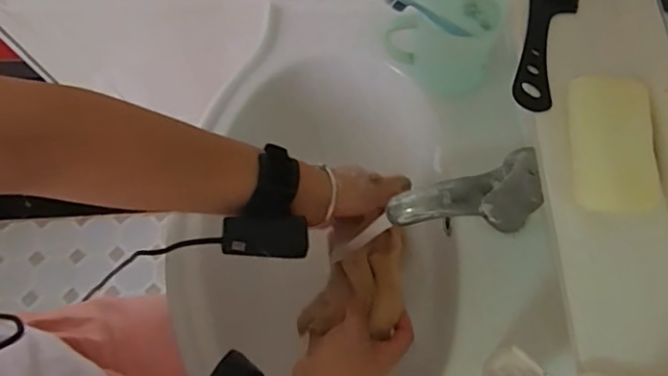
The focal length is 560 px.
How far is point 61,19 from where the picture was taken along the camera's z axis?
2.431 feet

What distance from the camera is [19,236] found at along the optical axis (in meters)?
1.454

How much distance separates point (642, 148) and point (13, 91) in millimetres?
406

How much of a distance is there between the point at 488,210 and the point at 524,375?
13.7 cm

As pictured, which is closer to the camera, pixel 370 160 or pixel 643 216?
pixel 643 216

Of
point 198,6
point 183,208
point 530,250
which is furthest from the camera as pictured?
point 198,6

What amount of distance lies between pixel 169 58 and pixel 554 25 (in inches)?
21.68

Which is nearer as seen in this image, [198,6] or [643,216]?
[643,216]

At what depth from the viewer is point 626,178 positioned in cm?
34.1

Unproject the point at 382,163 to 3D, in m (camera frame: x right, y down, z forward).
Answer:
(0.060, -0.030, 0.681)

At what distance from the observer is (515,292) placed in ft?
1.811

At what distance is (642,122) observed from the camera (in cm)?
34.3

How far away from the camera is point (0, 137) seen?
377mm

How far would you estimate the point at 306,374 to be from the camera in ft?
1.535

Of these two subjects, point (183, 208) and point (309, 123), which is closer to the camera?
point (183, 208)

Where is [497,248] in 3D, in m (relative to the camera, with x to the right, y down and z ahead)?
(0.175, 0.065, 0.578)

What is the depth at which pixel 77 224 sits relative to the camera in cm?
144.9

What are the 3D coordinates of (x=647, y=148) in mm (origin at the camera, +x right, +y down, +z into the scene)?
(204, -26, 341)

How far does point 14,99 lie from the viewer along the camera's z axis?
1.235 feet

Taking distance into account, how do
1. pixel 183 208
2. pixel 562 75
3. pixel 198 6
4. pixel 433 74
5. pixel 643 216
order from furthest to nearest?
pixel 198 6, pixel 433 74, pixel 183 208, pixel 562 75, pixel 643 216

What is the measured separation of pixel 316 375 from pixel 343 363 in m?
0.027

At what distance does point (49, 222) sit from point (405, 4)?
1229 mm

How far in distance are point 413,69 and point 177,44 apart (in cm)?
32.8
